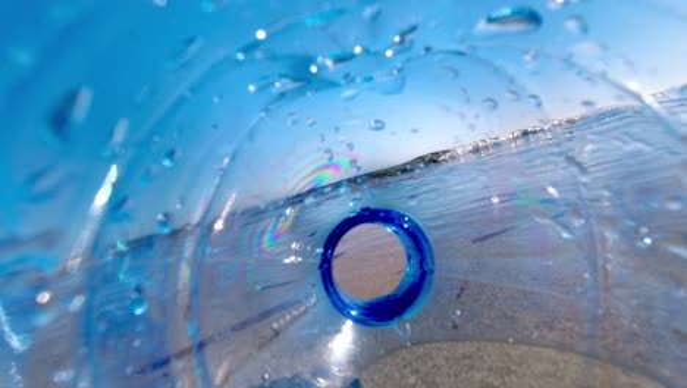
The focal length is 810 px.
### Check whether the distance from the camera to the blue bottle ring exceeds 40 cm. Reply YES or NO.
NO

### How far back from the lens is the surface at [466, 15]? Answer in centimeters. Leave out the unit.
20.5

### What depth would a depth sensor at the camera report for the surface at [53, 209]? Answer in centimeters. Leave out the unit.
19.5

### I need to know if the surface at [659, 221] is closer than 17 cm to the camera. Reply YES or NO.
NO

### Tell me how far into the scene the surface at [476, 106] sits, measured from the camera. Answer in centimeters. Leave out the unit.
21.3

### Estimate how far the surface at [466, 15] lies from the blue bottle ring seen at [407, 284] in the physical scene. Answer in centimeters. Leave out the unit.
7.0

